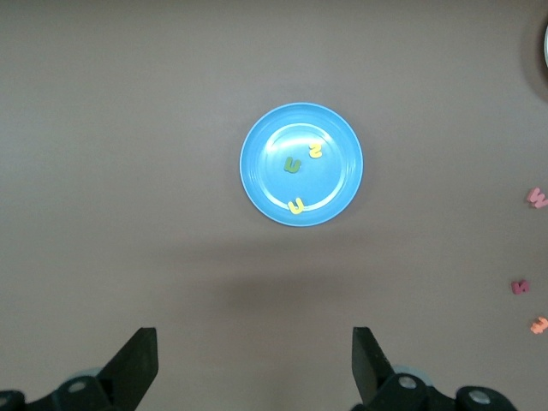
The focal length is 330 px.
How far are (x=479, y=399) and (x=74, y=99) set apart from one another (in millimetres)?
643

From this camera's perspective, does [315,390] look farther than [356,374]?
Yes

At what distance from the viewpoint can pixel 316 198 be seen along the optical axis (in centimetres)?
55.7

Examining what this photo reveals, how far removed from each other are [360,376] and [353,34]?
0.539 m

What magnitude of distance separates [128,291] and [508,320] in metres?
0.680

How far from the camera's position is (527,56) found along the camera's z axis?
539 millimetres

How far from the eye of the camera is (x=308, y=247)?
22.61 inches

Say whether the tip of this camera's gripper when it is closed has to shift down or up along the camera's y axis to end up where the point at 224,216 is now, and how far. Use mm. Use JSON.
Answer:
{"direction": "up", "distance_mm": 50}

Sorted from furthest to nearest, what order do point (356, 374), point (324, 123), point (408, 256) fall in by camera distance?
point (408, 256)
point (324, 123)
point (356, 374)

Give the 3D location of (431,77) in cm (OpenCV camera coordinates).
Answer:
(25.6, -21.7, 54.2)

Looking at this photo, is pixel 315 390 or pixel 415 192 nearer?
pixel 415 192

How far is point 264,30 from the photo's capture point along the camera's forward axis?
0.533 meters

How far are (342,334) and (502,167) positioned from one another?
398 millimetres

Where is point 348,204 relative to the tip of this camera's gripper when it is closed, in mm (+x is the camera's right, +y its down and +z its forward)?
(128, -70, 376)

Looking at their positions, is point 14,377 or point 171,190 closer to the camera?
point 171,190

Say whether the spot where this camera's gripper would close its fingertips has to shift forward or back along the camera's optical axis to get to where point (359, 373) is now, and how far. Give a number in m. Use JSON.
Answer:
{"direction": "back", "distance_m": 0.030}

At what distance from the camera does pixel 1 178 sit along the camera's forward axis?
559 mm

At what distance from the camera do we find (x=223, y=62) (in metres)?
0.539

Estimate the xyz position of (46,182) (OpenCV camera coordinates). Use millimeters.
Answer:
(-392, -45, 560)

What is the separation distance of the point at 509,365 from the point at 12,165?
3.099ft

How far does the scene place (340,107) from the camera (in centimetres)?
54.8

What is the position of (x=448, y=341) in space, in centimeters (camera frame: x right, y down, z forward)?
(31.1, 23.9, 59.6)

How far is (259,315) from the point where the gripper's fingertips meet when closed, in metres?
0.443

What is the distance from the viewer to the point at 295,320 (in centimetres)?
59.0

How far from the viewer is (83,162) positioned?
557mm

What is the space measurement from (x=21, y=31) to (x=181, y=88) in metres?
0.269

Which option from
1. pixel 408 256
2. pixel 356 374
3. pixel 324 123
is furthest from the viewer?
pixel 408 256
